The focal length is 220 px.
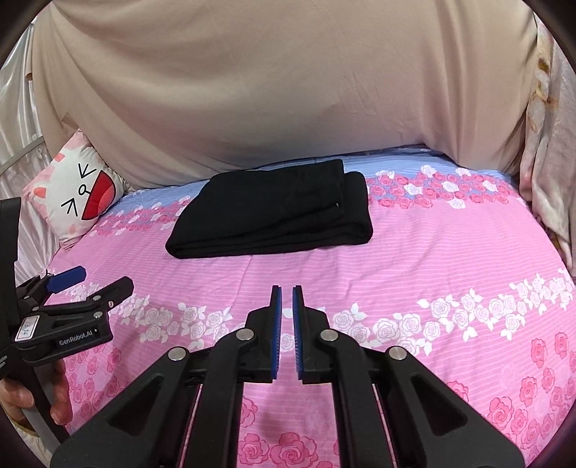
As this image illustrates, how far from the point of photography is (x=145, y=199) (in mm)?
597

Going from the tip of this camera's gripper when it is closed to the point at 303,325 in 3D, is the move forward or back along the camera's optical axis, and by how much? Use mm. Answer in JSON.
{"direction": "back", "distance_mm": 44}

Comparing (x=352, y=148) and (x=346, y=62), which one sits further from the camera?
(x=352, y=148)

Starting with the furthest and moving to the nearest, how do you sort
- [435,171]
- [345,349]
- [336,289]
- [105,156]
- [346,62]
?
[105,156] → [435,171] → [346,62] → [336,289] → [345,349]

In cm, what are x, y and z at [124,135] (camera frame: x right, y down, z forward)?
(-45.4, -28.3, 44.8)

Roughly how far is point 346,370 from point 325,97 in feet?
1.258

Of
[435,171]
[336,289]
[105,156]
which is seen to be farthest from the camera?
[105,156]

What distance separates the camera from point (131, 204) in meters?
0.598

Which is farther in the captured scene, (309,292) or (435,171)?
(435,171)

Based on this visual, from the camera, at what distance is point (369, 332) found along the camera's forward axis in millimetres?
182

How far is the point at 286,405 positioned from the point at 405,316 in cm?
13.7

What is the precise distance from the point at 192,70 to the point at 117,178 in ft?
1.853

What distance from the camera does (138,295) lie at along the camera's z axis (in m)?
0.277

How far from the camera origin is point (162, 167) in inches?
21.11

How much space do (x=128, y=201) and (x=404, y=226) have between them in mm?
816

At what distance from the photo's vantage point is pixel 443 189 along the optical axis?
12.71 inches

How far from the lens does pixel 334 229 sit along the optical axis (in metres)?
0.275

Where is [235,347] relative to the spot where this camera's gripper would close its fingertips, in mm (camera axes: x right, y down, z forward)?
(-19, 4, -58)

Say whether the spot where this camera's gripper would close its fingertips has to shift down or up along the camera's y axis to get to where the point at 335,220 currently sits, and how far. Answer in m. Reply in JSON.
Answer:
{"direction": "up", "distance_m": 0.056}

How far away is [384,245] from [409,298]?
85mm

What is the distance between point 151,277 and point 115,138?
18.97 inches

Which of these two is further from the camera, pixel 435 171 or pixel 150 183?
pixel 150 183

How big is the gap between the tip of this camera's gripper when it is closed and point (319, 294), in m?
0.110

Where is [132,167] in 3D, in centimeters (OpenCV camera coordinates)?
(-48.7, -21.6, 55.4)

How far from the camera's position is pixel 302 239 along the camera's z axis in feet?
0.937

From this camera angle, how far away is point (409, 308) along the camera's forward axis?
0.188m

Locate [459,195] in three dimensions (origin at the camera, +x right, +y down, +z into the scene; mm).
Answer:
(309, -73, 301)
